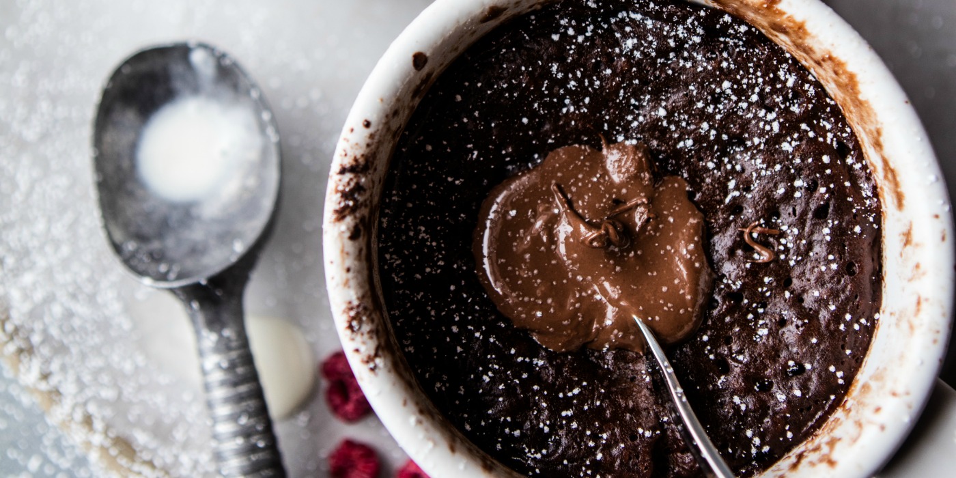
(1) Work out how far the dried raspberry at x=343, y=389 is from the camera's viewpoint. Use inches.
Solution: Approximately 8.7 inches.
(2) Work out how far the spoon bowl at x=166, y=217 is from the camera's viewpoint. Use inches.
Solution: Approximately 8.6 inches.
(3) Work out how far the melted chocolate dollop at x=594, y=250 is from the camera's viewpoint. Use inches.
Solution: Approximately 6.8 inches.
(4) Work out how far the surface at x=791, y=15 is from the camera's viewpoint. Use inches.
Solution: Approximately 6.7 inches.
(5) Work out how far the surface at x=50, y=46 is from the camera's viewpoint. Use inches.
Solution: Approximately 8.9 inches.
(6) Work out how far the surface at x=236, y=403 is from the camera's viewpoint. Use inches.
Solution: Approximately 8.1 inches.
